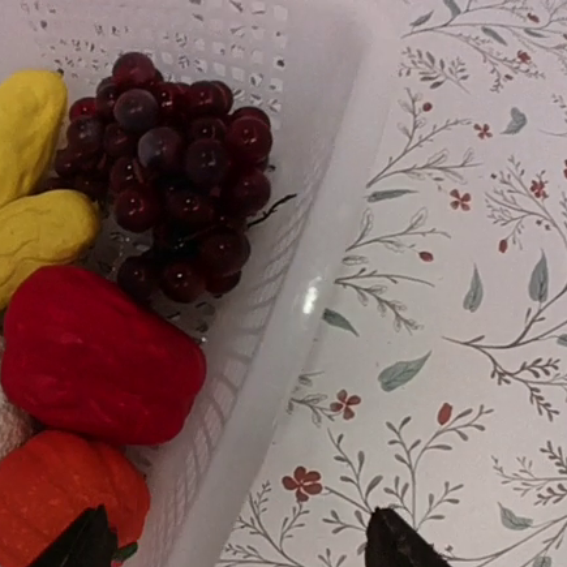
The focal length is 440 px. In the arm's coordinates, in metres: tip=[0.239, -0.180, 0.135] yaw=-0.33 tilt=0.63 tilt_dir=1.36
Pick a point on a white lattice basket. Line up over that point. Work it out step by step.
White lattice basket: pixel (333, 196)
Spot straight below the gripper: (261, 454)
Gap right in the picture ≈ 0.040 m
Gap up in the picture ≈ 0.136 m
Picture right, in the arm's axes = (cos(yaw), sin(yaw)) = (cos(-0.33), sin(-0.33)) = (0.946, -0.324)
Picture up, in the arm's axes = (-sin(yaw), cos(yaw)) = (0.324, 0.946)
Move = gap right * picture right + gap up * picture up = 0.040 * (0.946, -0.324) + 0.136 * (0.324, 0.946) = (0.082, 0.116) m
New position = tip + move = (0.239, -0.180) + (0.082, 0.116) = (0.321, -0.064) m
Length of the move = sqrt(0.082^2 + 0.116^2) = 0.142 m
Lined up before the move (within 0.02 m)? 0.142 >= 0.02, so no
